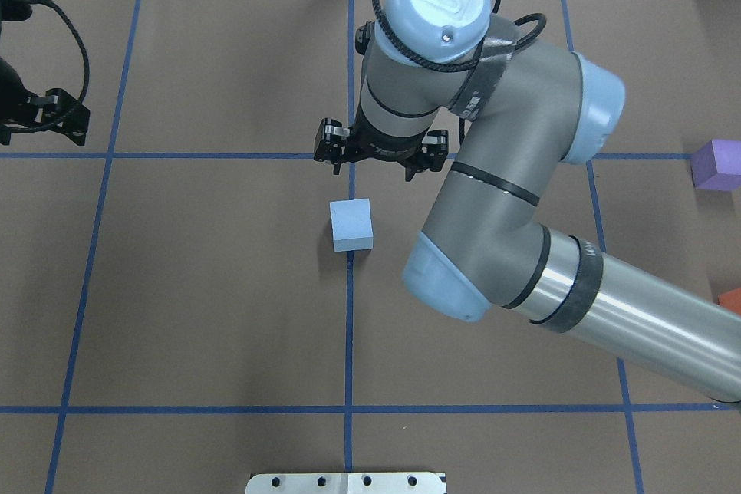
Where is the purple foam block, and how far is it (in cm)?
(722, 166), 83.4 cm
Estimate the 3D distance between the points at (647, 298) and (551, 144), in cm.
14.5
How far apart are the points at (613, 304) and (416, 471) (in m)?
0.431
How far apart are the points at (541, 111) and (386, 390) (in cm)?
50.4
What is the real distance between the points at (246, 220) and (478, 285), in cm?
52.9
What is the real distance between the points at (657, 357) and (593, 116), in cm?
20.2
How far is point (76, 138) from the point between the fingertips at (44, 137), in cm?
5.5
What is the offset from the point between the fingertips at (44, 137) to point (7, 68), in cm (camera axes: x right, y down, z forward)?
3.8, -4.9, -12.7
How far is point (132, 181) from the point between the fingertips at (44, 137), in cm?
22.6
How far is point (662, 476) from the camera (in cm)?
73.3
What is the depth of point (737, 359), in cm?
42.8
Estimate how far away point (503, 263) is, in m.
0.405
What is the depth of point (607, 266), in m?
0.420
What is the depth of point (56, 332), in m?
0.791
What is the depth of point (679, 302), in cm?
42.8
